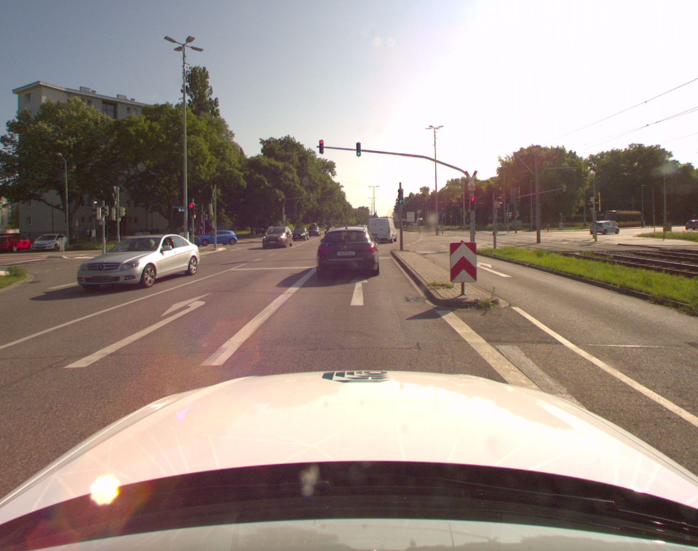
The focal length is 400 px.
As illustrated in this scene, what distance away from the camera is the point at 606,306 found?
7.30 m

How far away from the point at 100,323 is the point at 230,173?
46.4 meters

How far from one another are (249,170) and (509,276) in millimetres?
48508

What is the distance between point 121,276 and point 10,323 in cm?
387

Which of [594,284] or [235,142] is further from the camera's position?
[235,142]

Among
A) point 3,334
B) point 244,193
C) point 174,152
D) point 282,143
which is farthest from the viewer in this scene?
point 282,143

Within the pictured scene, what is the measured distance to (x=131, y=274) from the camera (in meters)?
10.9

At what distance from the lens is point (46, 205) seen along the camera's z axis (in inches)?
2278

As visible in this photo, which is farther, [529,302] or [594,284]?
[594,284]

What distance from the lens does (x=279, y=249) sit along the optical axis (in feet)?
88.3

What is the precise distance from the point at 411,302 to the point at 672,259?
15970 millimetres

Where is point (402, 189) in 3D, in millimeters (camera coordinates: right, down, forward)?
(2721, -4454, 20175)

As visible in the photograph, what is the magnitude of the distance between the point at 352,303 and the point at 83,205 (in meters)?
69.5

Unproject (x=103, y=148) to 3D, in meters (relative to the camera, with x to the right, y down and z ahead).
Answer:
(-32.36, -16.48, 50.35)

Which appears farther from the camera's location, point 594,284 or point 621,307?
point 594,284

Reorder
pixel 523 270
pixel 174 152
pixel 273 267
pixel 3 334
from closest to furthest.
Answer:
pixel 3 334 → pixel 523 270 → pixel 273 267 → pixel 174 152

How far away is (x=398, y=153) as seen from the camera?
2396cm

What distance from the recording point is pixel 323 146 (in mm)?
23699

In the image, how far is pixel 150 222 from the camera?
69247mm

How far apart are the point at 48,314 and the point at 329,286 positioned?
571 centimetres

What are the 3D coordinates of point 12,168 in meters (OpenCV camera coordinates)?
(-39.87, -12.43, 45.62)

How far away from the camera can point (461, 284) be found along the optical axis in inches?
367

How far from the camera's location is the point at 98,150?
149 feet
